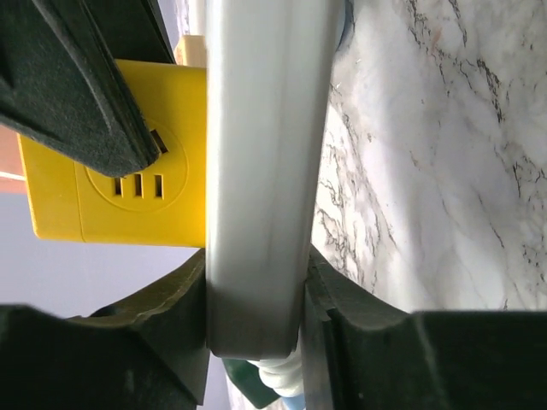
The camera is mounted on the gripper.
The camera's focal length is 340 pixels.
**Question:** quick q: the surface at [191, 16] under 1000 millimeters from the cam? (yes/no)
**Answer:** yes

**Question:** For this photo, is the surface at [434, 278] or the surface at [364, 77] closer to the camera?
**Answer:** the surface at [434, 278]

**Question:** Which of the surface at [28, 185] and the surface at [314, 58] is at the front, depth-wise?
**Answer:** the surface at [314, 58]

**Question:** Need the camera-distance difference: the surface at [349, 78] minus the surface at [294, 341]. Roughly is fine.
**Answer:** about 122 millimeters

